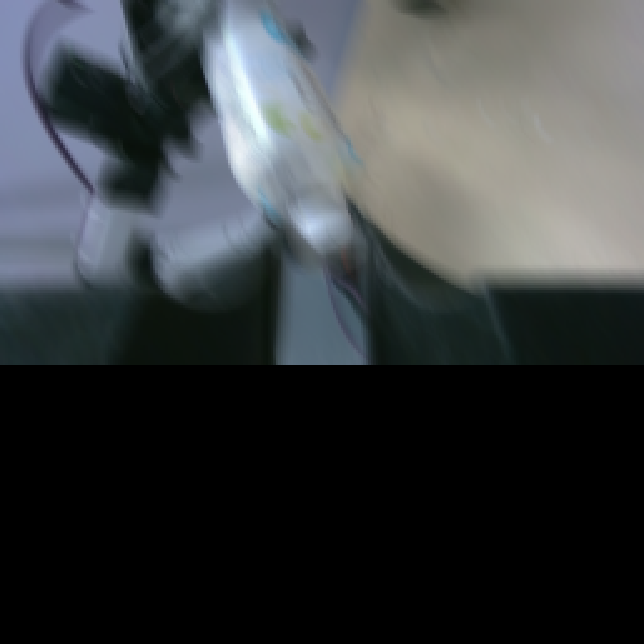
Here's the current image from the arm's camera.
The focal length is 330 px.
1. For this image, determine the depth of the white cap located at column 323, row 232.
approx. 12.8 centimetres
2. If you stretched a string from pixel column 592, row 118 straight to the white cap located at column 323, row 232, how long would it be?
approx. 26.2 centimetres
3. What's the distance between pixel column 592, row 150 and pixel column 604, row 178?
approx. 2.4 centimetres
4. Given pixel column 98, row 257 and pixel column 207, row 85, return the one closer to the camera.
pixel column 207, row 85
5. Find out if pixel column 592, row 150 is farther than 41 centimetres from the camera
no
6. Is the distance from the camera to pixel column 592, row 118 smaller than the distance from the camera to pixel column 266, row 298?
no
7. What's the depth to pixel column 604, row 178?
approx. 24.8 centimetres
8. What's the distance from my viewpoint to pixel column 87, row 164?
approx. 67.4 centimetres
